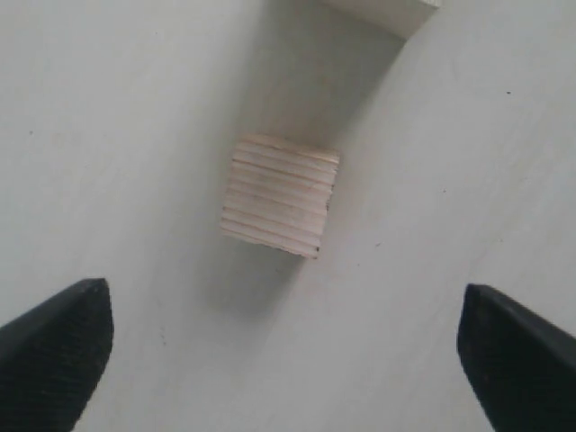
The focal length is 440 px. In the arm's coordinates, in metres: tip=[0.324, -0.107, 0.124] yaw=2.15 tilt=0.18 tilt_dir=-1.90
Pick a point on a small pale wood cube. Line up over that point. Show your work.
Small pale wood cube: at (281, 184)
Spot straight below the gripper: (311, 222)
Error right in the image ≈ -0.015 m
Error up in the image ≈ 0.018 m
Image right, in the arm's axes = (cos(yaw), sin(yaw)) = (cos(2.15), sin(2.15)) = (-0.547, 0.837)
Image up, in the arm's axes = (-sin(yaw), cos(yaw)) = (-0.837, -0.547)
Move = error right × image right + error up × image up = -0.015 × (-0.547, 0.837) + 0.018 × (-0.837, -0.547) = (-0.007, -0.022) m
Target = tip + move = (0.324, -0.107) + (-0.007, -0.022) = (0.317, -0.129) m
Distance to move = √((-0.007)² + (-0.022)²) = 0.023 m
Already lined up (within 0.02 m)? 0.023 ≥ 0.02, so no
